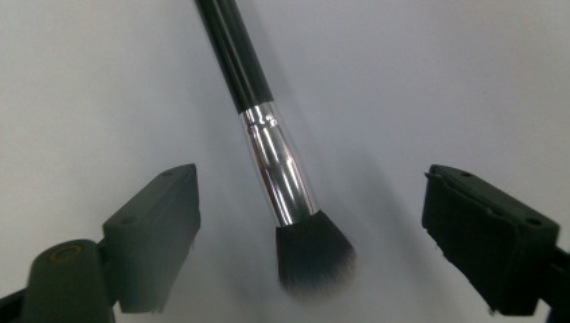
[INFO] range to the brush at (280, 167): 122 millimeters
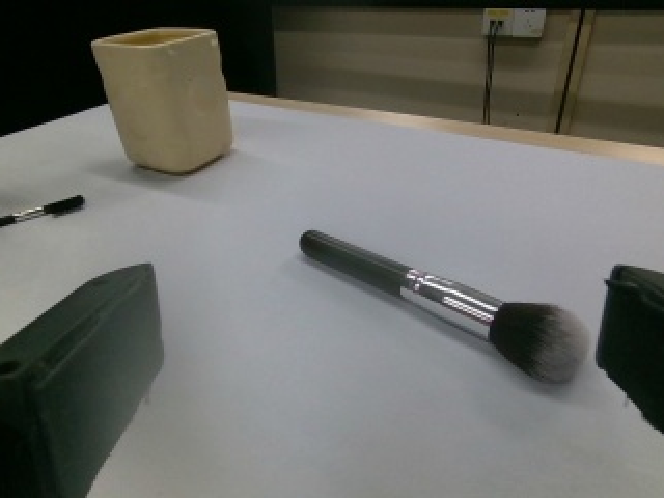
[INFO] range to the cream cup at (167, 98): 359 millimeters
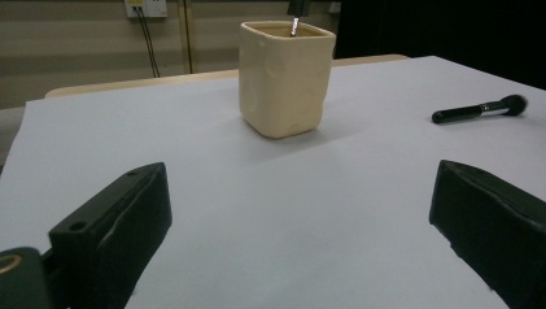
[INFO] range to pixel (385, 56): 733 millimeters
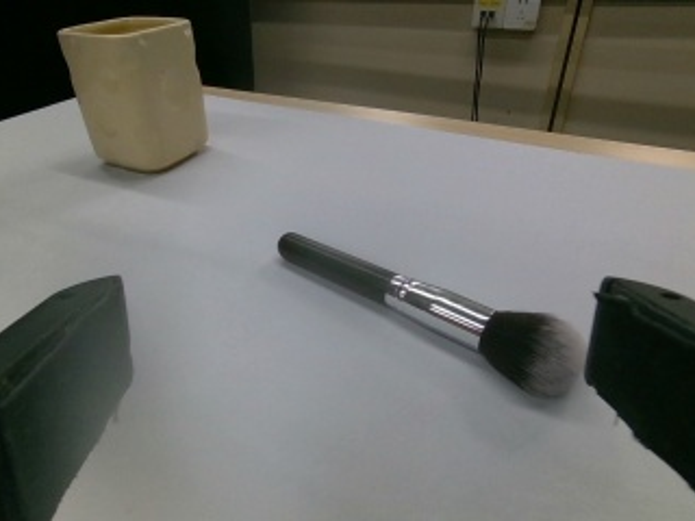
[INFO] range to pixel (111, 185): 369 millimeters
